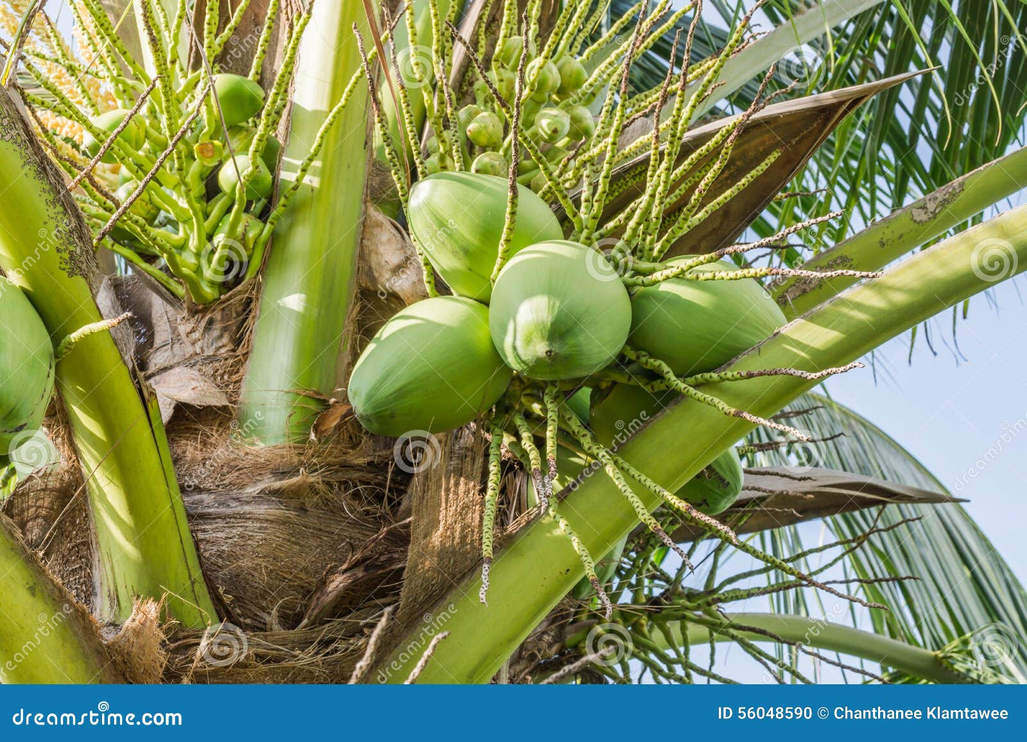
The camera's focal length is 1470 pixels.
### Give me the width of the green coconut near (429, 369), please.
1: 0.10 meters
2: 0.18 meters
2

